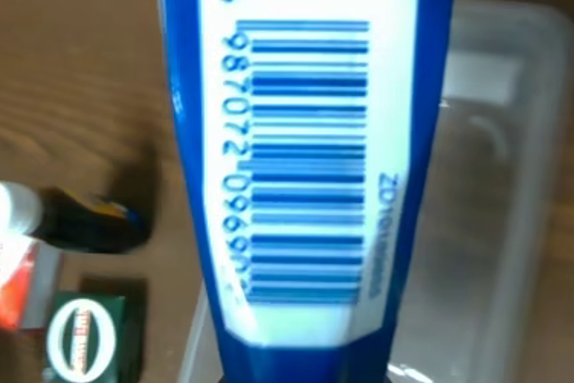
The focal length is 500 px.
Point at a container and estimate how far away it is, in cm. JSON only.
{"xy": [513, 40], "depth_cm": 29.2}
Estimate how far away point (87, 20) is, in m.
0.404
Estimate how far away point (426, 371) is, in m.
0.285
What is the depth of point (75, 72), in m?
0.402
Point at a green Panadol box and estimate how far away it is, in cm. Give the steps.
Location: (92, 348)
Endpoints: (46, 337), (141, 344)
Size in pixels = √((141 - 46)² + (344 - 337)²) = 95 px
True size ≈ 6.8 cm
Depth = focal length × true size / size in pixels = 500 × 6.8 / 95 = 35.8 cm
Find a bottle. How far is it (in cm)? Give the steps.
Location: (86, 225)
Endpoints: (51, 244), (61, 190)
Size in pixels = √((61 - 51)² + (244 - 190)²) = 55 px
True size ≈ 3.4 cm
Depth = focal length × true size / size in pixels = 500 × 3.4 / 55 = 30.9 cm
